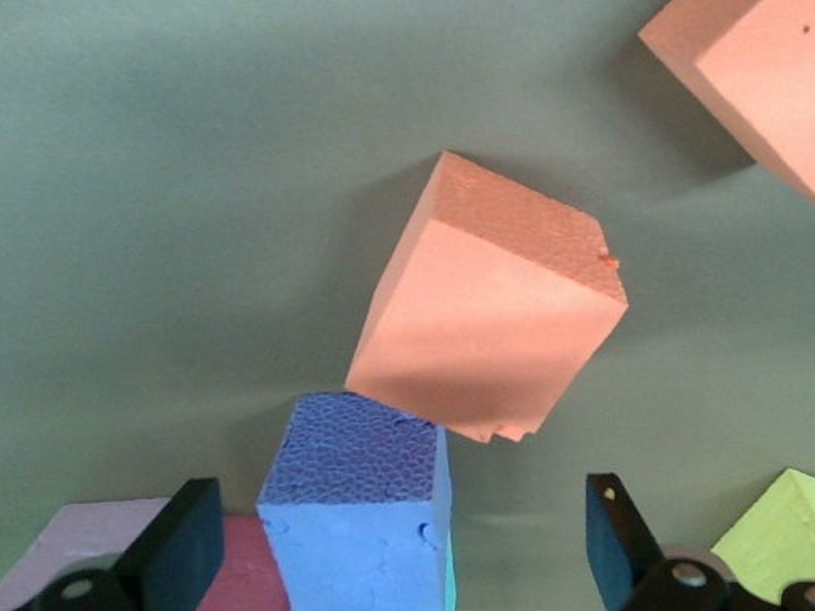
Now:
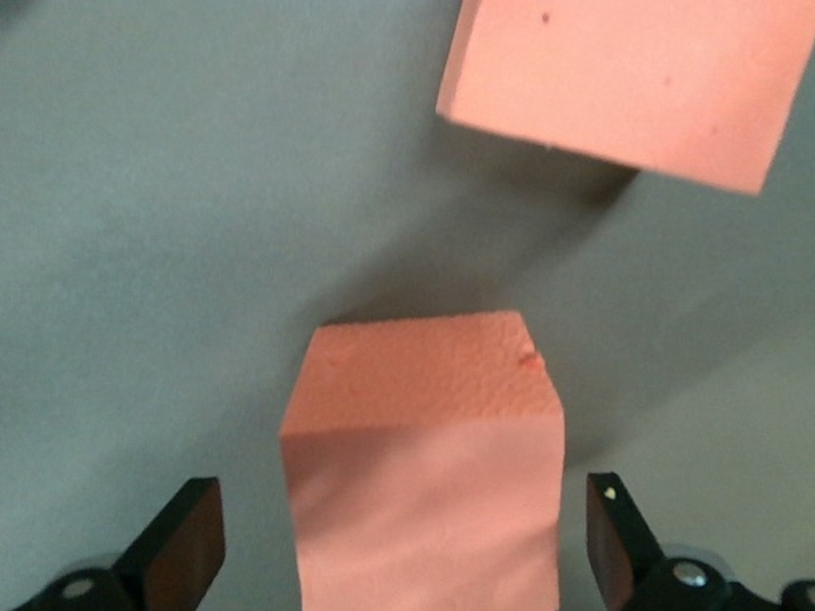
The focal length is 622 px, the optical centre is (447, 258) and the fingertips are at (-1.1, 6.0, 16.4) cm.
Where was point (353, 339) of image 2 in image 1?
[474, 176]
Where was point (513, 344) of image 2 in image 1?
[593, 242]
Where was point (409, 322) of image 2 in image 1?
[516, 184]
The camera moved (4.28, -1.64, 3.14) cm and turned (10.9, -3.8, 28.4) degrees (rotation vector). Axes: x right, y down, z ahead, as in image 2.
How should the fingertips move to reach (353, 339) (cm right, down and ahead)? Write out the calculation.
In image 1: (474, 176)
Lens distortion: small
With the camera's turn undone = (474, 176) rotated by (-10.9, 3.8, -28.4) degrees = (500, 277)
Shift in x = 500 - 353 = 147 px
Pixels from centre = 500 - 447 = 53 px
Depth = (focal length * move right - pixels from centre * move ahead) / shift = (622 * 4.28 - 53 * 3.14) / 147 = (2662.16 - 166.42) / 147 = 2495.74 / 147 = 17.0 cm
Right of the camera = (x - centre x) * depth / focal length = (353 - 447) * 17.0 / 622 = -2.6 cm
Down from the camera = (y - centre y) * depth / focal length = (339 - 258) * 17.0 / 622 = 2.2 cm
From the fingertips = (right, down, depth) - fingertips = (-2.6, 2.2, 17.0) - (-1.1, 6.0, 16.4) = (-1.5, -3.8, 0.6) cm
Between the fingers? no
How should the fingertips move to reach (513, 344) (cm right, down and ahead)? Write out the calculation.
In image 1: (593, 242)
Lens distortion: small
With the camera's turn undone = (593, 242) rotated by (-10.9, 3.8, -28.4) degrees = (639, 277)
Shift in x = 639 - 513 = 126 px
Pixels from centre = 639 - 447 = 192 px
Depth = (focal length * move right - pixels from centre * move ahead) / shift = (622 * 4.28 - 192 * 3.14) / 126 = (2662.16 - 602.88) / 126 = 2059.28 / 126 = 16.3 cm
Right of the camera = (x - centre x) * depth / focal length = (513 - 447) * 16.3 / 622 = 1.7 cm
Down from the camera = (y - centre y) * depth / focal length = (344 - 258) * 16.3 / 622 = 2.3 cm
From the fingertips = (right, down, depth) - fingertips = (1.7, 2.3, 16.3) - (-1.1, 6.0, 16.4) = (2.8, -3.7, -0.1) cm
Between the fingers? no
